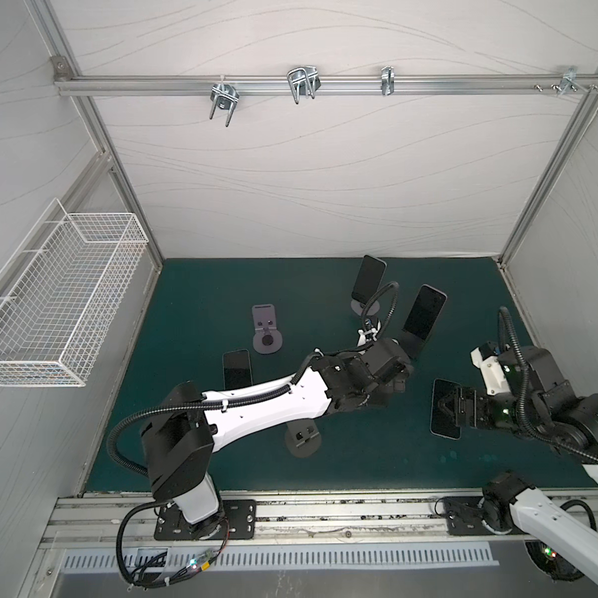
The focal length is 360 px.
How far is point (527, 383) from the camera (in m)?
0.510
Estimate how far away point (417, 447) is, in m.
0.851
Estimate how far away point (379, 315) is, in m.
1.101
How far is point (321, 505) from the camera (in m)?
0.782
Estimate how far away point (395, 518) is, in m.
0.767
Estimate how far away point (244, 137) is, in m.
0.941
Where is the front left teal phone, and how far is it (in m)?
(443, 408), 0.665 m
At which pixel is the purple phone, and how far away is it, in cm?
(422, 320), 98.0 cm
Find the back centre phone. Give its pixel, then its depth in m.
(371, 272), 1.013 m
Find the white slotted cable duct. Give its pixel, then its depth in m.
(361, 556), 0.716 m
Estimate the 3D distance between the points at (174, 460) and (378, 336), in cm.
34.3
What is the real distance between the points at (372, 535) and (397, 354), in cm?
41.4
